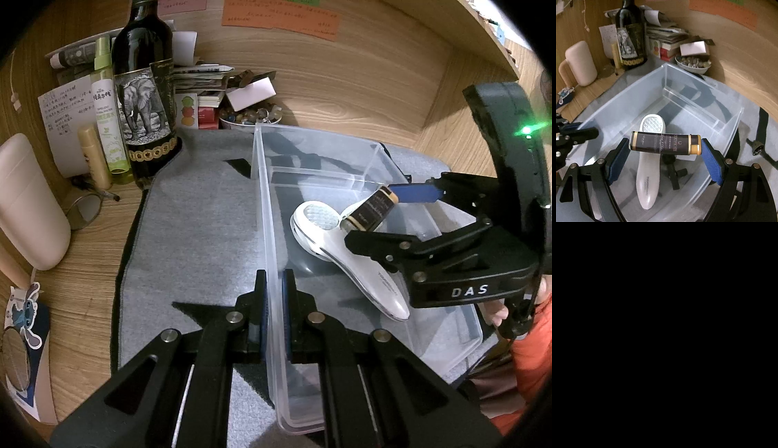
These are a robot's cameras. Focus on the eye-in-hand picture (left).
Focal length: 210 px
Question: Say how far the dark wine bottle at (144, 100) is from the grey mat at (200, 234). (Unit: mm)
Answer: 154 mm

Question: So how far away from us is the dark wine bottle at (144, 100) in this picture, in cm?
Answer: 15.6 cm

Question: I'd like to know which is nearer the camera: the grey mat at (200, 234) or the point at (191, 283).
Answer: the point at (191, 283)

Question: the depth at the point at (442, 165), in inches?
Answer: 14.9 in

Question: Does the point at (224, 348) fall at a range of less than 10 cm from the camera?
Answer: yes

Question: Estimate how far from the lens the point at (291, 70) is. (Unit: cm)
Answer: 32.2 cm

